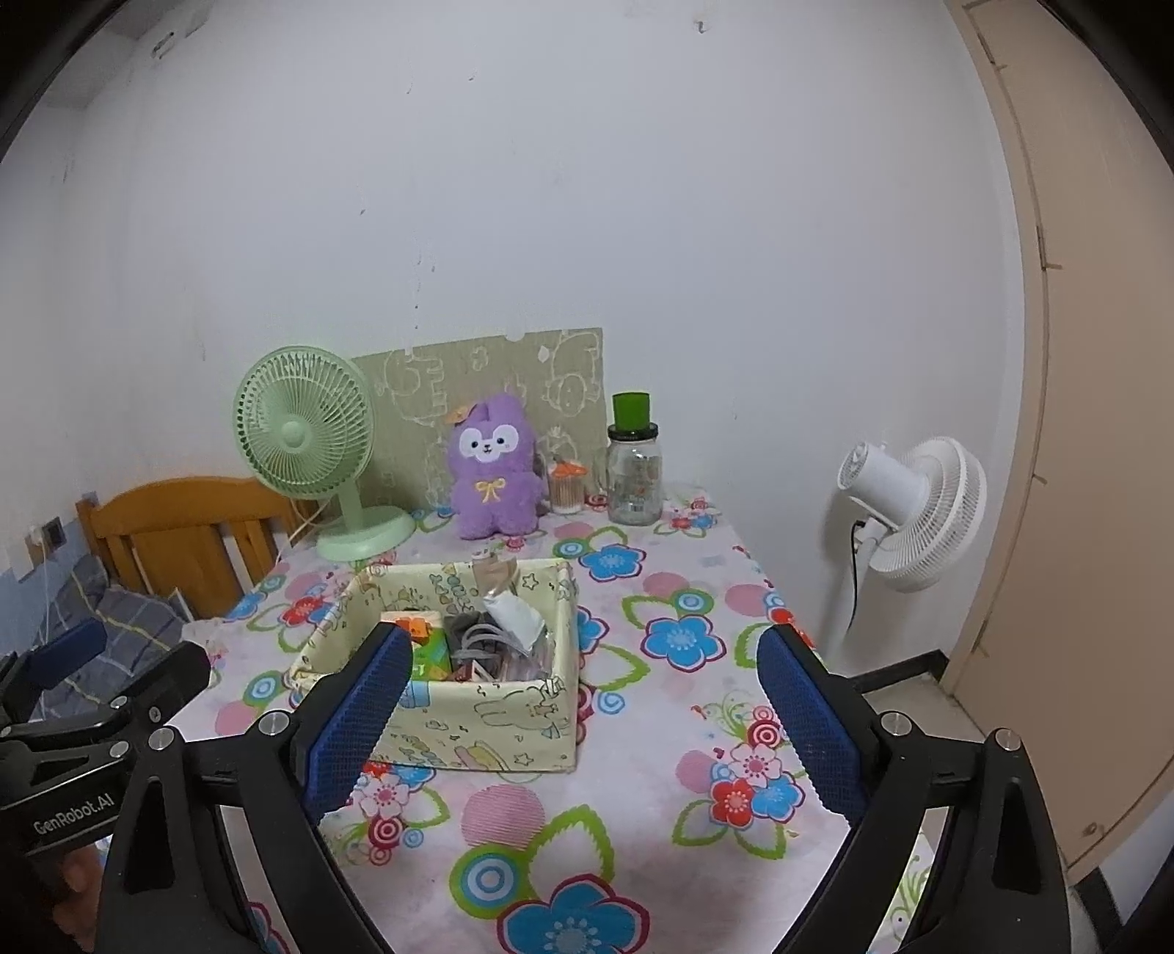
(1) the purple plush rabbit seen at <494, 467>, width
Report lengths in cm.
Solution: 13.2 cm
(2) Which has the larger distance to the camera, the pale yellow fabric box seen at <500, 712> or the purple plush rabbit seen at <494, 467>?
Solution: the purple plush rabbit
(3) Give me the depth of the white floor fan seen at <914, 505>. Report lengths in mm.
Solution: 617 mm
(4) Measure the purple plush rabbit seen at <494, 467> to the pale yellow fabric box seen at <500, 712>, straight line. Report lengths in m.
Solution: 0.441 m
